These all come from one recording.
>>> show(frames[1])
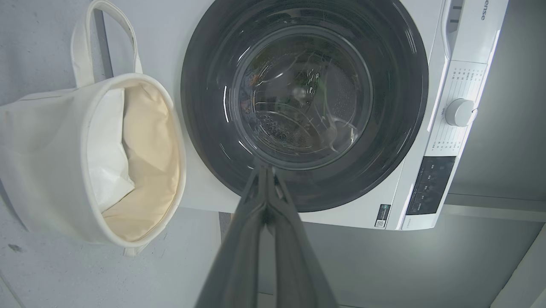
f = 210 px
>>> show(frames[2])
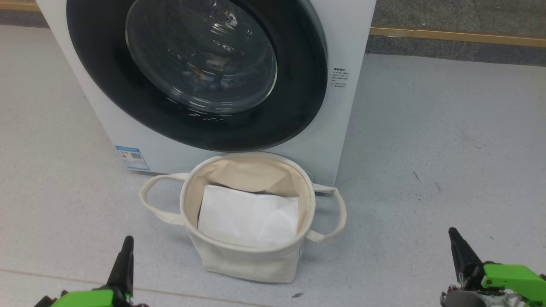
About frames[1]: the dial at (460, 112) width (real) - 44 mm
